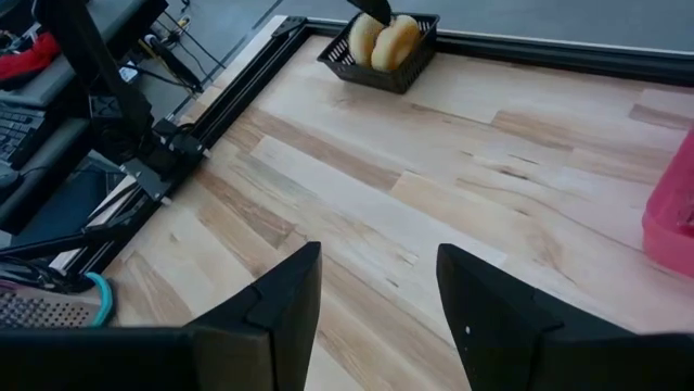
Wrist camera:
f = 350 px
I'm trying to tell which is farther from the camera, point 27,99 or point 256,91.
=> Point 27,99
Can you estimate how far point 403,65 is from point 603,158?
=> 261 mm
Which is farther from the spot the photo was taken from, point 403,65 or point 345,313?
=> Point 403,65
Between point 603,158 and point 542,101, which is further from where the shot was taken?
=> Point 542,101
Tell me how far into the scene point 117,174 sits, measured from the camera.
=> 1631 mm
